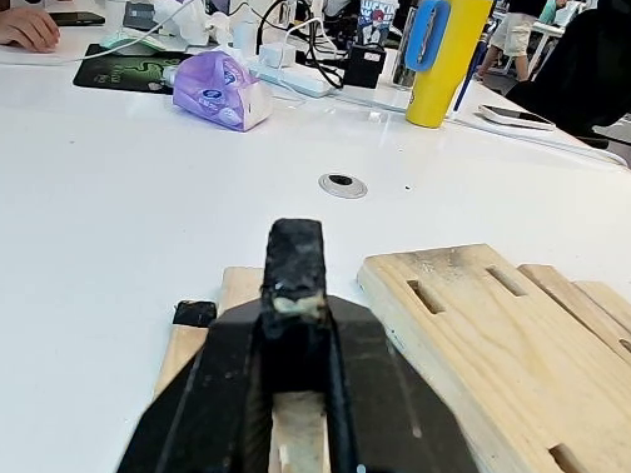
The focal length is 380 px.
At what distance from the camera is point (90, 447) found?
168mm

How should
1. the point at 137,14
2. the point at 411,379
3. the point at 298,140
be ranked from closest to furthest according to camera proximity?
the point at 411,379, the point at 298,140, the point at 137,14

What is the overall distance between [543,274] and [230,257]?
273 mm

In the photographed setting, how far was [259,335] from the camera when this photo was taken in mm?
75

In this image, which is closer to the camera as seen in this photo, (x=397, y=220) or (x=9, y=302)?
(x=9, y=302)

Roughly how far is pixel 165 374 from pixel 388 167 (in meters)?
0.421

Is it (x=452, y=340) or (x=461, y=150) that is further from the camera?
(x=461, y=150)

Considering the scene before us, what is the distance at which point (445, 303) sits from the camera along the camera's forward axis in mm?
277

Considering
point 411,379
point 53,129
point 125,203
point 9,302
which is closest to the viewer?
point 411,379

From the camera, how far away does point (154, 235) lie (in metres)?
0.312

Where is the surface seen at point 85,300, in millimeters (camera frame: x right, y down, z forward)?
(-153, 43, 241)

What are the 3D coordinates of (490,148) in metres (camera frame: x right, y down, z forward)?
(0.299, -0.148, 0.695)

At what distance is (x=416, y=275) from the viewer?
29.9 centimetres

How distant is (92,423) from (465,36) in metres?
0.717

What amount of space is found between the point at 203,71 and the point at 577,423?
56.7 centimetres

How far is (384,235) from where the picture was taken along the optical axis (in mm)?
386

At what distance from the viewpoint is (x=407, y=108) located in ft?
2.470

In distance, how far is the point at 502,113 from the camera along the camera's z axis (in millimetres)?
846

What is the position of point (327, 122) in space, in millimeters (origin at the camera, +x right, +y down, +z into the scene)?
(18, -187, 657)

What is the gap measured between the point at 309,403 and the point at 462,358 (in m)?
0.184

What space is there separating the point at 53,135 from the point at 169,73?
0.829 ft

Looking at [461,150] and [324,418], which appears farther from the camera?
[461,150]

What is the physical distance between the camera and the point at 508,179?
0.583 m
